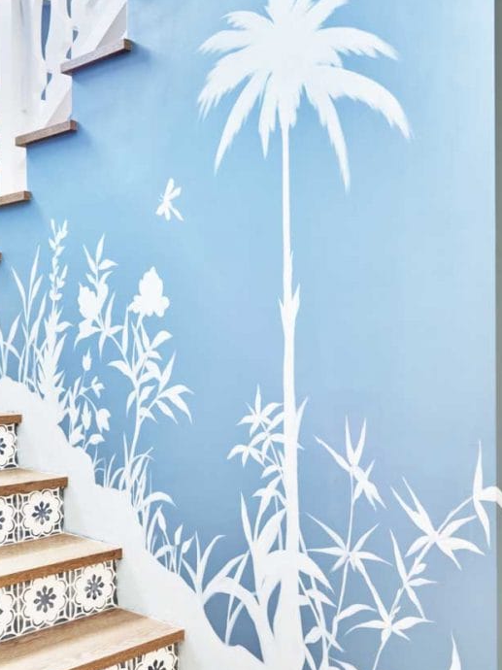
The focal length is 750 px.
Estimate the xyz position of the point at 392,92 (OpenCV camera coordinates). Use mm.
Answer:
(280, -480, 1497)

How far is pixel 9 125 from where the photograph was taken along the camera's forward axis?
2562 mm

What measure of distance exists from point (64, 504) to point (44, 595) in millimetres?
386

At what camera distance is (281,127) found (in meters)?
1.69

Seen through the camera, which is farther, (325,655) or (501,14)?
(325,655)

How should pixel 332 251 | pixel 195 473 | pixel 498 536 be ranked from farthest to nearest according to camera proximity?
pixel 195 473, pixel 332 251, pixel 498 536

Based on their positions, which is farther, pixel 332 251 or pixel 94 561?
pixel 94 561

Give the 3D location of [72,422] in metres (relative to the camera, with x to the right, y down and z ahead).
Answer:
(-0.54, 0.26, 2.25)

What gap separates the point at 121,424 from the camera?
2100 mm

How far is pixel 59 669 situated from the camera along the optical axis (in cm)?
167

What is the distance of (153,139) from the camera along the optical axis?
198 centimetres

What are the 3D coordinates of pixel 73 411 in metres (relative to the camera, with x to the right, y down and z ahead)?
(-0.53, 0.23, 2.24)

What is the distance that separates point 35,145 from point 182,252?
0.77 metres

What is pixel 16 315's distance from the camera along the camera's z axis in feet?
8.02

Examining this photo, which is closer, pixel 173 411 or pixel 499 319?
pixel 499 319

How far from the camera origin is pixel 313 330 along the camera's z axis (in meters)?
1.65

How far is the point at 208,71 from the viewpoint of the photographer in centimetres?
184

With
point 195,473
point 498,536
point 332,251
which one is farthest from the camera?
point 195,473

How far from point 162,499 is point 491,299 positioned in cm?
104

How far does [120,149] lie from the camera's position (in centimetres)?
208

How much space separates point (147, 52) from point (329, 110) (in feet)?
2.17

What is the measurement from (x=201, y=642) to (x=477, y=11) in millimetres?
1542

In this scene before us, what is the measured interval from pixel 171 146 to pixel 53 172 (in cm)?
55
